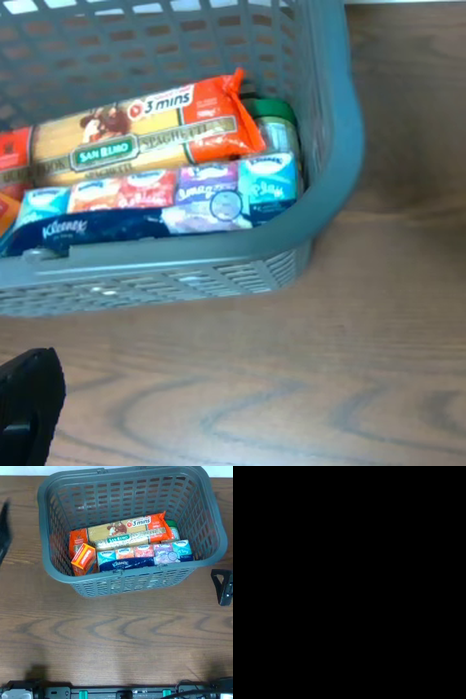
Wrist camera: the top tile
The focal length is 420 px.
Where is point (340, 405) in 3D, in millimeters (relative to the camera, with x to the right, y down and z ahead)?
(111, 178, 419)

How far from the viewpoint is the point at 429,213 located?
463 mm

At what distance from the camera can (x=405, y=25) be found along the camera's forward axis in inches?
22.06

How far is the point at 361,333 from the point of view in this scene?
438mm

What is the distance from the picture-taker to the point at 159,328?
497mm

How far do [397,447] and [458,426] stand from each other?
0.064 metres

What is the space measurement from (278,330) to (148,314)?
6.06 inches

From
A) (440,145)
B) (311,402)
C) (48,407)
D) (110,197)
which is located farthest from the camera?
(440,145)

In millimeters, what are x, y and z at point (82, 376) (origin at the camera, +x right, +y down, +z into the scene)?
(-165, 160, 500)

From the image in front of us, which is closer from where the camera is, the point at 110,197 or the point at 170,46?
the point at 110,197

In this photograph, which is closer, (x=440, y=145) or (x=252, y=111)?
(x=252, y=111)

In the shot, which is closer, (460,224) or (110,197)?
(110,197)

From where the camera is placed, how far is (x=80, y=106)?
523 mm

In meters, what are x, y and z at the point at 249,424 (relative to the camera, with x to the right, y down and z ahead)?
(0.018, 0.198, 0.437)

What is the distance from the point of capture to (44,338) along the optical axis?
1.733 feet

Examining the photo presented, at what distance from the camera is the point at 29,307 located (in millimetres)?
440

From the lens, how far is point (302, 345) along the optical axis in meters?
0.449

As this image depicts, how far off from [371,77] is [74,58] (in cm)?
35.8

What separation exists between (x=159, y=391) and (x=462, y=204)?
402 millimetres

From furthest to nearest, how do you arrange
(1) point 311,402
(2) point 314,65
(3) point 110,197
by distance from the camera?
(1) point 311,402 → (3) point 110,197 → (2) point 314,65

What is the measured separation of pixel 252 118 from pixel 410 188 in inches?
8.09

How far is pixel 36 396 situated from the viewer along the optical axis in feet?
0.315

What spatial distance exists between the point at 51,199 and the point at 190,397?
24.4 cm
